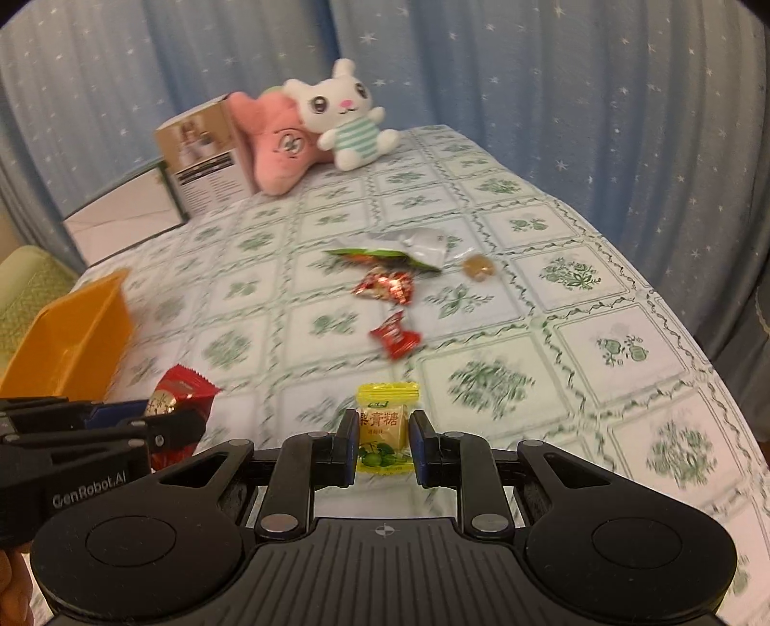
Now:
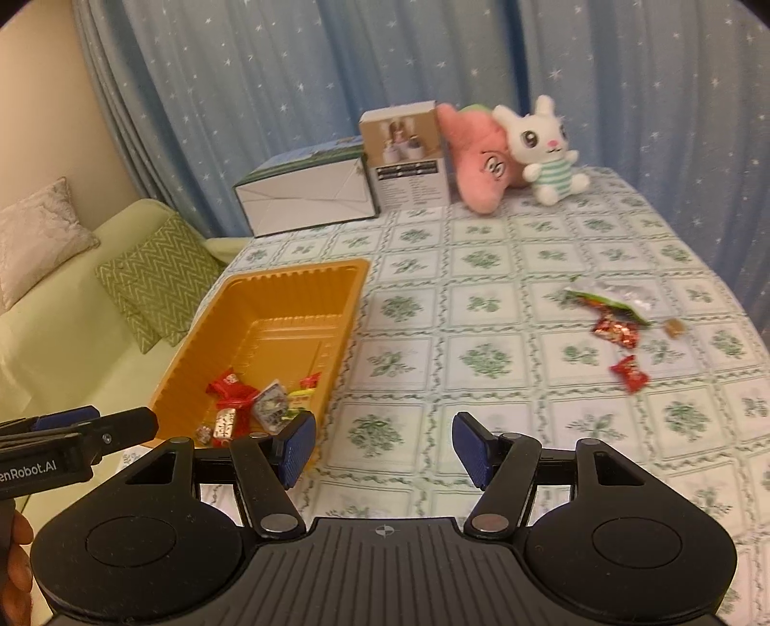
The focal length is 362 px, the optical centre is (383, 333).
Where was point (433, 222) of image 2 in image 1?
[229, 216]
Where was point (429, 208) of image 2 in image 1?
[232, 203]
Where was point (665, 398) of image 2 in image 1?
[454, 360]
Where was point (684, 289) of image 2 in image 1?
[506, 221]
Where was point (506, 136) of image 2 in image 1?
[297, 108]
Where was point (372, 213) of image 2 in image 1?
[178, 221]
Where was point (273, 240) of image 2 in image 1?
[101, 266]
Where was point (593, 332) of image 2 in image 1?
[356, 294]
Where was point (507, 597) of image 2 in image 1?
on the gripper
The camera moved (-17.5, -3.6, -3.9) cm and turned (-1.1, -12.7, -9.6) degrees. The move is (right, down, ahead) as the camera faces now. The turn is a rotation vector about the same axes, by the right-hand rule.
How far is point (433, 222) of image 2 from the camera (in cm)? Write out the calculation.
Match in image 1: (229, 216)
Lens distortion: too large to triangulate
Estimated depth ≈ 58.7 cm
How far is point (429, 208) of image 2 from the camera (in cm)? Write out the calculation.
Match in image 1: (232, 203)
Lens distortion: too large to triangulate
Estimated depth ≈ 62.7 cm
